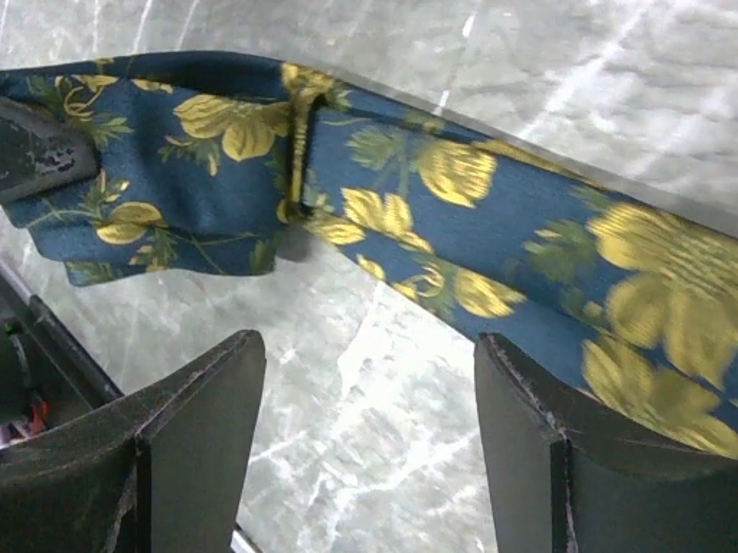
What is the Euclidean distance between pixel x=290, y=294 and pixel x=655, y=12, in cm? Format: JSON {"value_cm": 16.0}
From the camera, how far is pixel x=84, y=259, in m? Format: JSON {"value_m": 0.213}
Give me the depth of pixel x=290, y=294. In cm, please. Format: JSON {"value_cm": 24.9}
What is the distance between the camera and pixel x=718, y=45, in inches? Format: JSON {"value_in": 5.5}
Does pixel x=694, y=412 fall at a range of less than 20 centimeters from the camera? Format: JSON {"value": true}
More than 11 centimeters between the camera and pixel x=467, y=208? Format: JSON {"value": true}
